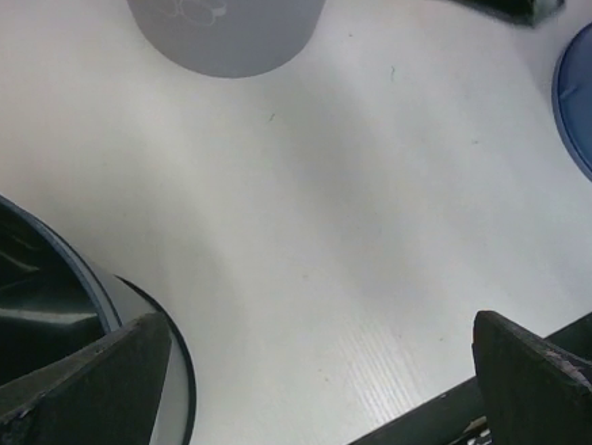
What's the camera depth reading for the spot at pixel column 435, row 354?
1. 963 mm 2. 478 mm 3. 1939 mm
2. 478 mm
What's the camera depth reading for the spot at pixel column 392, row 163?
1. 811 mm 2. 525 mm 3. 340 mm
2. 525 mm
What's the camera depth reading for the spot at pixel column 481, row 37?
1. 897 mm 2. 578 mm
2. 578 mm
What's the camera depth reading for the spot at pixel column 547, row 422?
1. 95 mm 2. 55 mm 3. 164 mm
1. 95 mm
What's the camera depth reading for the spot at pixel column 255, row 276?
1. 863 mm 2. 480 mm 3. 1551 mm 4. 2788 mm
2. 480 mm
What's the camera depth reading for the spot at pixel column 511, row 152?
1. 544 mm 2. 2555 mm 3. 5538 mm 4. 1179 mm
1. 544 mm
dist the spot at pixel column 392, row 163 to the spot at pixel column 255, row 276?
1. 327 mm 2. 176 mm
2. 176 mm
How far is the spot at pixel column 581, row 19 from where the picture was taken?
1. 298 mm 2. 602 mm
2. 602 mm
